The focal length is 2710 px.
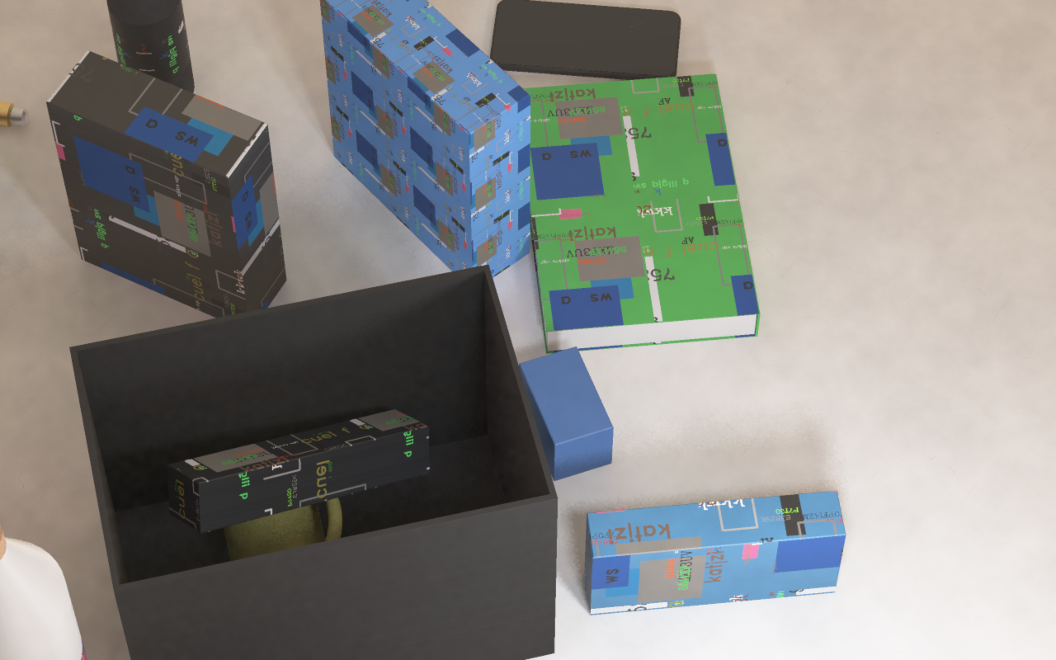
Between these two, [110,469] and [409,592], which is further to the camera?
[110,469]

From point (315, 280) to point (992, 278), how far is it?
1.795 ft

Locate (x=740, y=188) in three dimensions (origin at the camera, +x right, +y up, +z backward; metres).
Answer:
(0.176, 0.117, -2.245)

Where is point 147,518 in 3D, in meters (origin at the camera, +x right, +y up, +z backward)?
(-0.289, -0.143, -2.059)

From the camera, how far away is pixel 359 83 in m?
2.13

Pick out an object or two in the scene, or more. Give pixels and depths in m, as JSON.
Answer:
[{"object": "plug", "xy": [12, 115], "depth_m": 2.267}]

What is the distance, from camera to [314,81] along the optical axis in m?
2.31

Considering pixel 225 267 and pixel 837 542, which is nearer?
pixel 837 542

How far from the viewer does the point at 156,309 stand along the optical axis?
2173 mm

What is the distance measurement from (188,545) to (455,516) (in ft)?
1.04

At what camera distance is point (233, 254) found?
2.08 m

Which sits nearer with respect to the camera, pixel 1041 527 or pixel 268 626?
pixel 268 626

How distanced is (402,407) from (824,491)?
33.1 centimetres

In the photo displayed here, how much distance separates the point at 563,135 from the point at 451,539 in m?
0.51

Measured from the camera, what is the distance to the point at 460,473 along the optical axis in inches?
81.99

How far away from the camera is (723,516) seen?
1964 mm

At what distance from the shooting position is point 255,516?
1903 millimetres

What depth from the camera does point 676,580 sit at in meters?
1.99
